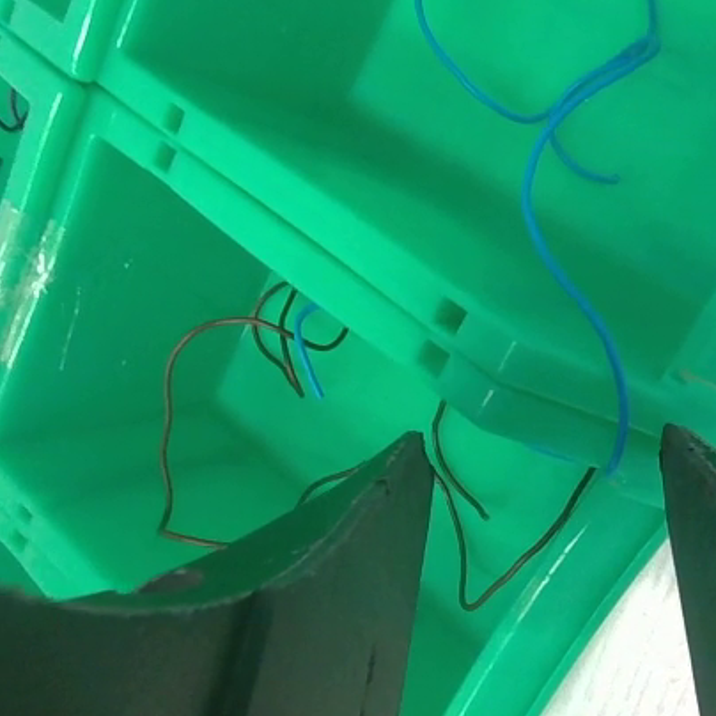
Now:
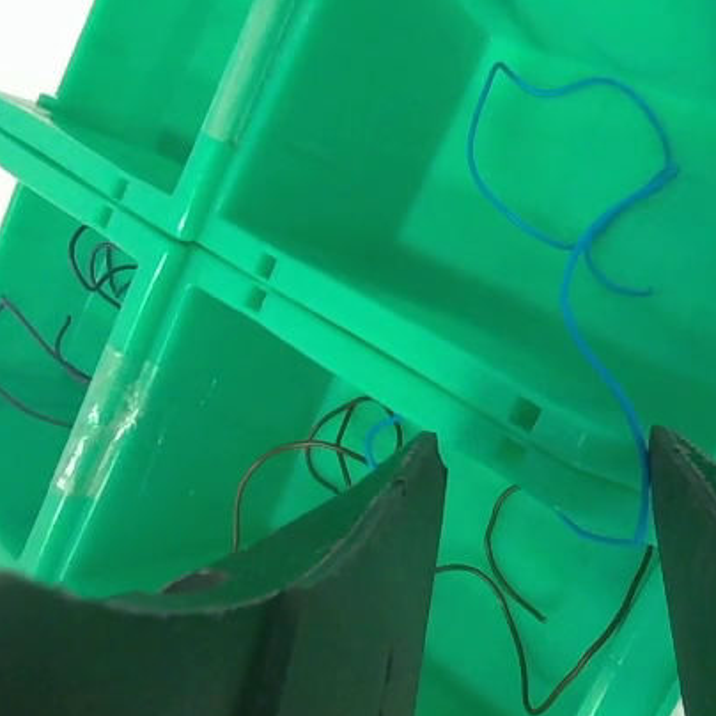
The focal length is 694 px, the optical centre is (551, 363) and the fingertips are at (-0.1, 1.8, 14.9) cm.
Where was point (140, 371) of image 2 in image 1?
[45, 231]
